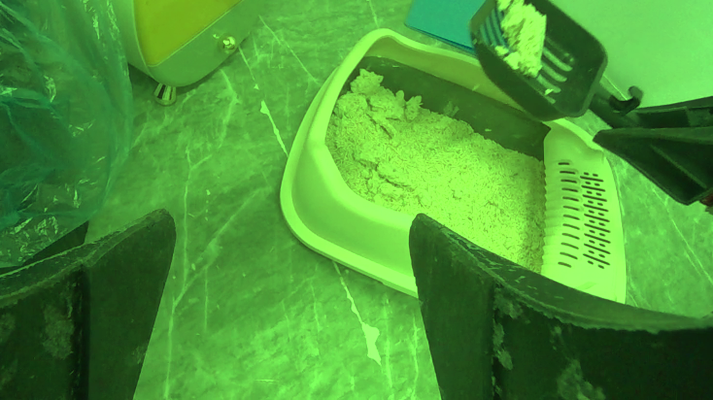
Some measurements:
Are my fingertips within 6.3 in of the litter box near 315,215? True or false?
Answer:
False.
